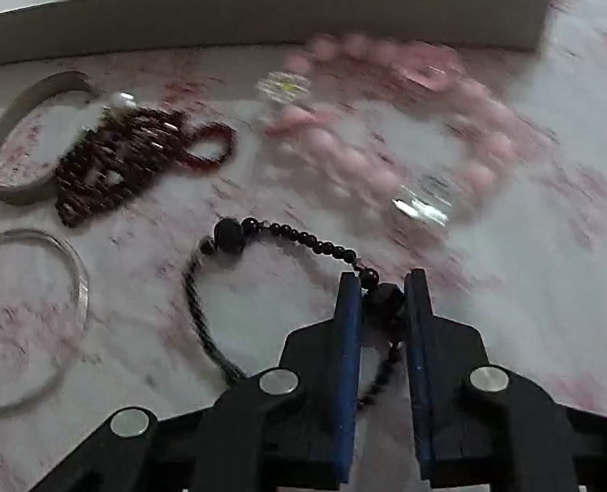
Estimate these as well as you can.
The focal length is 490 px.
Pixel x=208, y=203 has a depth from the camera of 15.6cm.
Of the two, pixel x=307, y=365 and pixel x=521, y=321, the farther is pixel x=521, y=321.
Measured from the camera, pixel x=15, y=462 is 12.2cm away.
The distance between the lens and pixel x=296, y=405 is 8.2cm.
From the camera's viewpoint, the closer of pixel x=586, y=193 and pixel x=41, y=97 is pixel x=586, y=193.
